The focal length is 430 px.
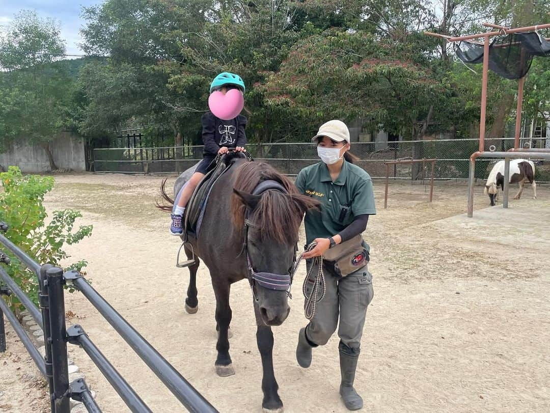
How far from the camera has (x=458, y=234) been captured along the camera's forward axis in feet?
23.7

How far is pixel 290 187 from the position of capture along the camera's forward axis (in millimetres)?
2475

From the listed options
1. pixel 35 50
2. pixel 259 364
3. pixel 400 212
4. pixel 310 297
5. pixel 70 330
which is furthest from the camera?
pixel 35 50

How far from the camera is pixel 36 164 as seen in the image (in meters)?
25.2

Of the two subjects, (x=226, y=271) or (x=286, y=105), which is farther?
(x=286, y=105)

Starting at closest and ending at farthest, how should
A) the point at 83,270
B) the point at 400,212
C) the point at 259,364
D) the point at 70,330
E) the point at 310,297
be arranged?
the point at 70,330
the point at 310,297
the point at 259,364
the point at 83,270
the point at 400,212

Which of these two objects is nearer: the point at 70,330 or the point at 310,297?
the point at 70,330

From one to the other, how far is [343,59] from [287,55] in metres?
2.71

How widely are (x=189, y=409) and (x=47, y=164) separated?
27389 millimetres

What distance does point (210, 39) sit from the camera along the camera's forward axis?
16594 mm

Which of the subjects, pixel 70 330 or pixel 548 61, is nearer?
pixel 70 330

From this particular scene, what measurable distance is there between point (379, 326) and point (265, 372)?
4.96 ft

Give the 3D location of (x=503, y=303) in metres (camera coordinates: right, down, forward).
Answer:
(2.24, 0.95, 4.21)

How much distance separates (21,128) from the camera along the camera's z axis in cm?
2145

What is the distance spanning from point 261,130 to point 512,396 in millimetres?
16657

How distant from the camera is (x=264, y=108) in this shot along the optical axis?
1623 centimetres

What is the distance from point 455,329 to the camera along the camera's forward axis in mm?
3654

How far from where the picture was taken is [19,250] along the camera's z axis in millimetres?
2361

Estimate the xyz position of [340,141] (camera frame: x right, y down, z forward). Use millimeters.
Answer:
(382, -377, 2514)

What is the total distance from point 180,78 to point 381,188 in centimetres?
851

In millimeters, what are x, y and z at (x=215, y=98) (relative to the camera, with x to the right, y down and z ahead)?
(-469, -854, 3406)

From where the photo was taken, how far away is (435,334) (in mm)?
3576

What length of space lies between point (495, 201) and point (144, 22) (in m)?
15.7
